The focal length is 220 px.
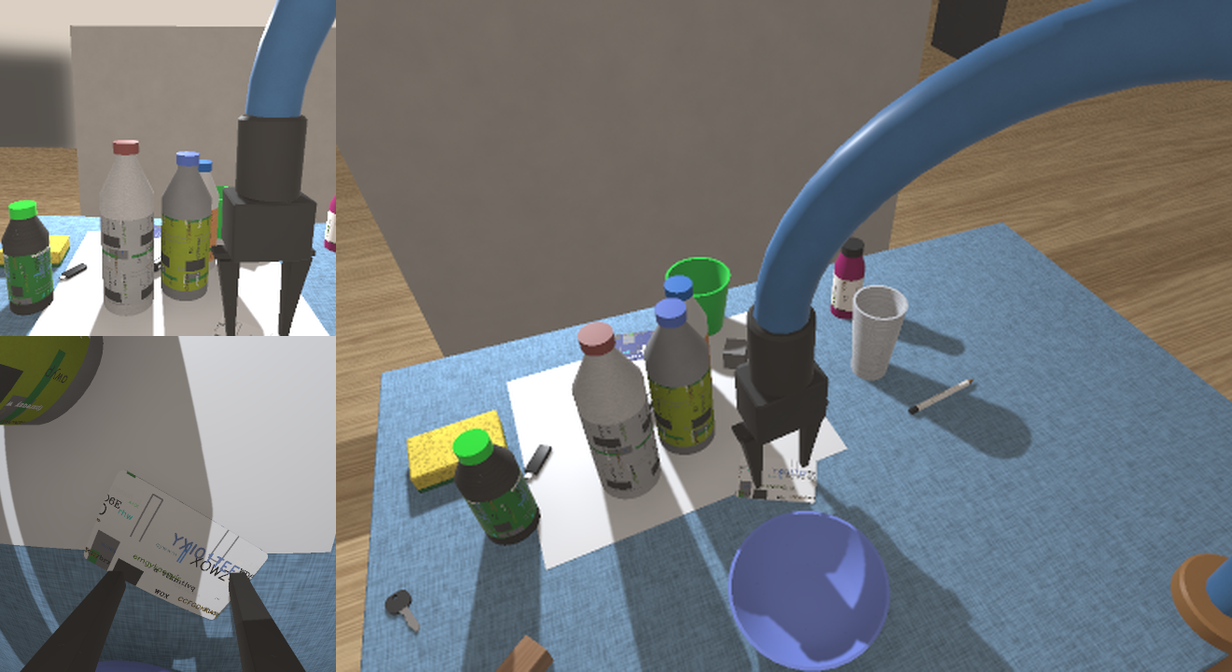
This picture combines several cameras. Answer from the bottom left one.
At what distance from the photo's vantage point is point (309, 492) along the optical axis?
0.091m

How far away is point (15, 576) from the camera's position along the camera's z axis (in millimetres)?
125

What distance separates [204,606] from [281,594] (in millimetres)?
47

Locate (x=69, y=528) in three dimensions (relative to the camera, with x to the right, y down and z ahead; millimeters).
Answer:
(-54, 12, 109)

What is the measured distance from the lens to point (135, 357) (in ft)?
0.274

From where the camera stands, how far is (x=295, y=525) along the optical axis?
96 millimetres

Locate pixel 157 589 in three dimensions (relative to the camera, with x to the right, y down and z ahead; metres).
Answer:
(-0.007, 0.047, 0.112)

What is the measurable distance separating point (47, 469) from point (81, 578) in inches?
2.53

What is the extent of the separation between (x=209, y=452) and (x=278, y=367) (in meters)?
0.054

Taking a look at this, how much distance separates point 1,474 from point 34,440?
0.114ft

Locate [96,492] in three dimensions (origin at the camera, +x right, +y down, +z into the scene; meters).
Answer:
(-0.035, -0.006, 0.102)

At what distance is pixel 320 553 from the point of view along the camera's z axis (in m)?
0.099

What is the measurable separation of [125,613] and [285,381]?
0.510 ft

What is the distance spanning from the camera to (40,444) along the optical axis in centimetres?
9.8

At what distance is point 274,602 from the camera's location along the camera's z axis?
11.0 centimetres

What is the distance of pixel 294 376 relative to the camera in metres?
0.077

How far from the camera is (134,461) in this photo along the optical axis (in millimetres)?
96
